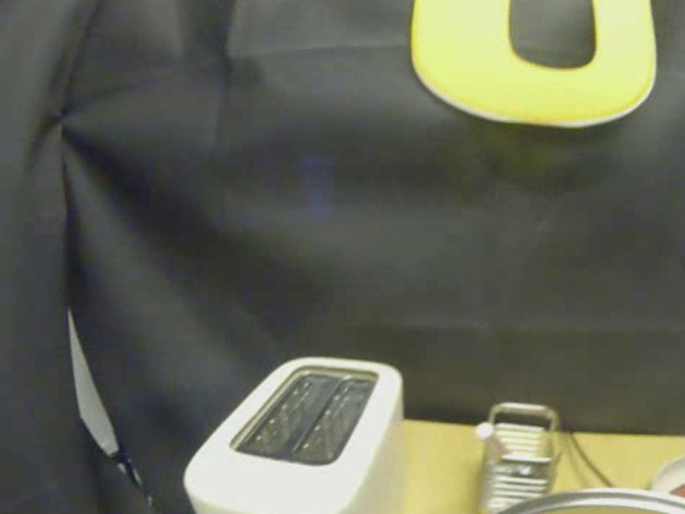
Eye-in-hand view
Out of the point at <379, 257> and the point at <205, 400>, closest to the camera is the point at <379, 257>.
The point at <368, 340> is at a depth of 621 millimetres.
Seen from the camera, the point at <101, 321> lies at a depth of 658 millimetres.
